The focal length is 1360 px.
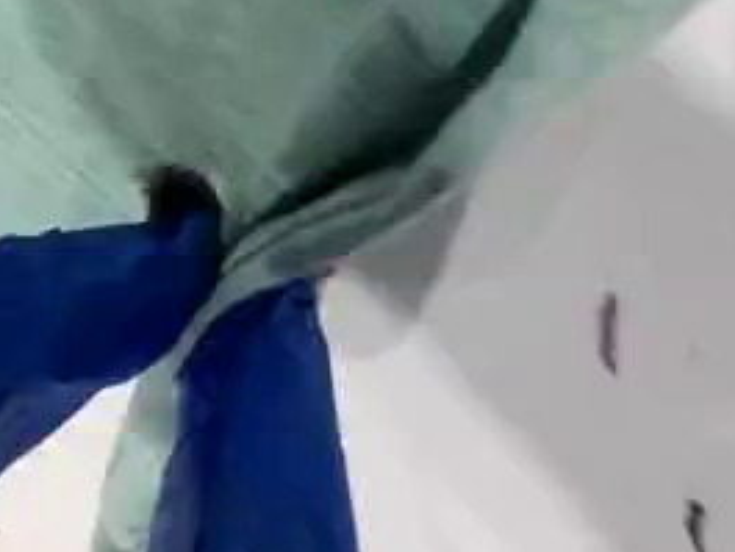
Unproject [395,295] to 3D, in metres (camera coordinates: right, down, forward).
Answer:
(0.004, 0.003, 0.191)

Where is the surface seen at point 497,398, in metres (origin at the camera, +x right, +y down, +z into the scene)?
(0.018, 0.017, 0.195)

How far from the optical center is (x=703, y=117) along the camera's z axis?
166 mm

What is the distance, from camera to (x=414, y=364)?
0.196 metres

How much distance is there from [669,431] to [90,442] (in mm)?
97

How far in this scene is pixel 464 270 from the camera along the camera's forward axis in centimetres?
18.6

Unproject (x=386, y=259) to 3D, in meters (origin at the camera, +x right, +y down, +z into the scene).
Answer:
(0.003, -0.002, 0.189)

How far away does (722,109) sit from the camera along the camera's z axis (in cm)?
16.5

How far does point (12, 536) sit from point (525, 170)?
0.420ft

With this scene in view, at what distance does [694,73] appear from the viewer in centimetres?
16.4

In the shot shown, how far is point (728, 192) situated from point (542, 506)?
5.7cm

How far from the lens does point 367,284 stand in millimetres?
191

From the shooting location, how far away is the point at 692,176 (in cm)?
17.0

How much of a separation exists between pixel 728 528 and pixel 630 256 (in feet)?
0.143

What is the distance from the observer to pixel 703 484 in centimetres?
19.1

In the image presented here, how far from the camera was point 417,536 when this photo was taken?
21.2 centimetres
